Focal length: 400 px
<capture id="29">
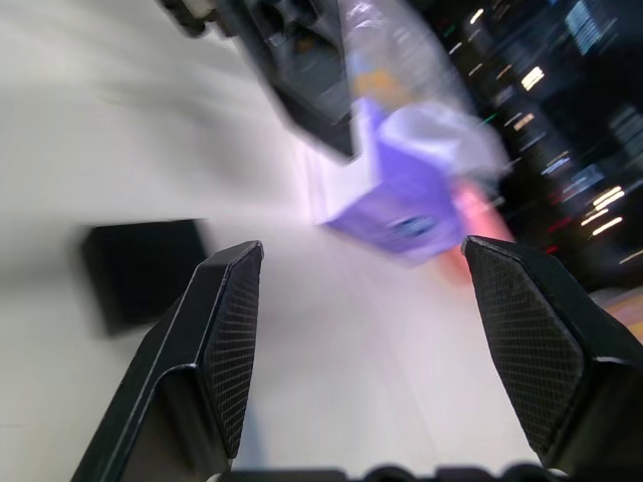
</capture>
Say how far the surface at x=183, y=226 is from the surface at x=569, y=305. Approx. 171 mm.
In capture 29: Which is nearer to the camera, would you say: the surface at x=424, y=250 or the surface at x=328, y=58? The surface at x=328, y=58.
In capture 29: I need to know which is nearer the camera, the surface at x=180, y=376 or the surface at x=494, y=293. The surface at x=180, y=376.
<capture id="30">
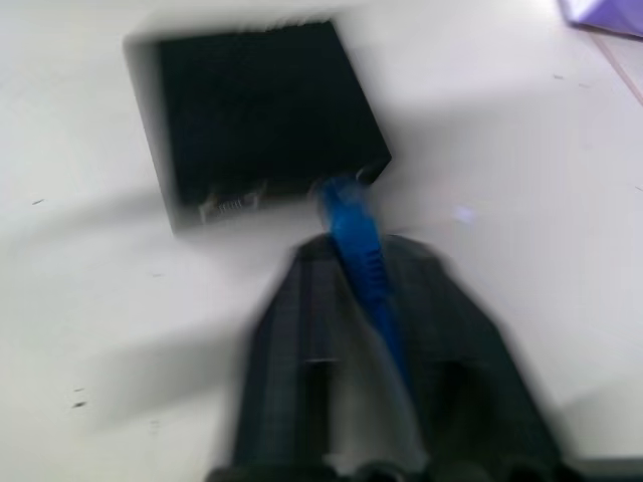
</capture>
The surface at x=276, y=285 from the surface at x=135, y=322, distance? Approx. 32 mm.
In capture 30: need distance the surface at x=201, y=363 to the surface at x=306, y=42 Approx. 83 mm.
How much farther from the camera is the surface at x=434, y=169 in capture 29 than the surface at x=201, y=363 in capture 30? 262 mm.
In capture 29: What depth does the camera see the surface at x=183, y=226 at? Approx. 197 mm.
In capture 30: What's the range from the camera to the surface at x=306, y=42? Approx. 102 mm.
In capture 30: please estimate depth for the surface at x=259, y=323 Approx. 75 mm.
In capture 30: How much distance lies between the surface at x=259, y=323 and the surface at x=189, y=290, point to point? Approx. 25 mm.
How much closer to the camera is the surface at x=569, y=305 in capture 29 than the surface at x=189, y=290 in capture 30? 25 mm.
